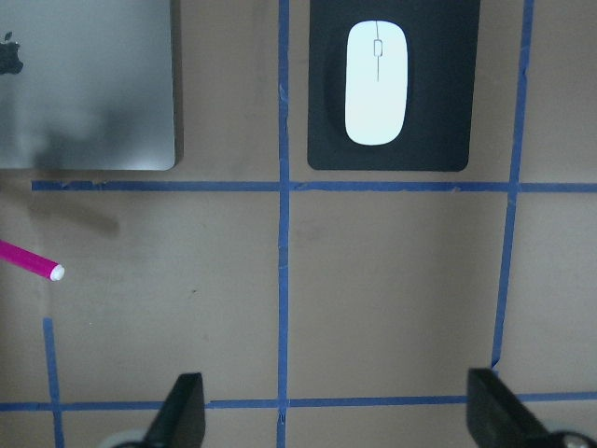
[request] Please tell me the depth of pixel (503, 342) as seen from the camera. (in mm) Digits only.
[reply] 484
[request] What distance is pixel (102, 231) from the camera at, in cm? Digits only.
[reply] 43.9
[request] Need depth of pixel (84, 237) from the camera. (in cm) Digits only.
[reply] 43.9
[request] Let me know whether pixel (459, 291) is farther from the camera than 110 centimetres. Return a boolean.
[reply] false
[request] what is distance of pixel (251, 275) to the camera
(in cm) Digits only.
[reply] 45.5
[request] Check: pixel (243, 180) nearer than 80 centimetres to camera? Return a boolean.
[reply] true
